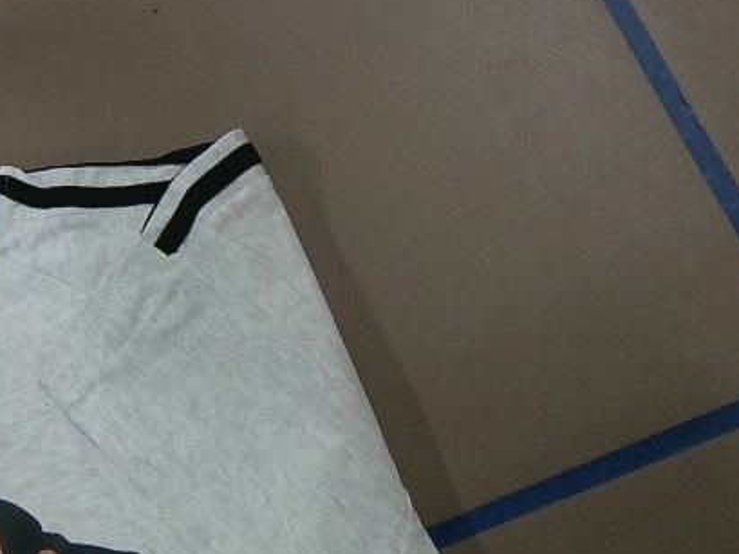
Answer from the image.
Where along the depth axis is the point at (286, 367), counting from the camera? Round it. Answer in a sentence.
The range from the camera to the point at (286, 367) is 0.38 meters.
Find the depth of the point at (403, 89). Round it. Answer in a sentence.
In this image, the depth of the point at (403, 89) is roughly 0.41 meters.
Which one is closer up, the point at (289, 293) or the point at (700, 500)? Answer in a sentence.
Of the point at (289, 293) and the point at (700, 500), the one in front from the camera's view is the point at (700, 500).
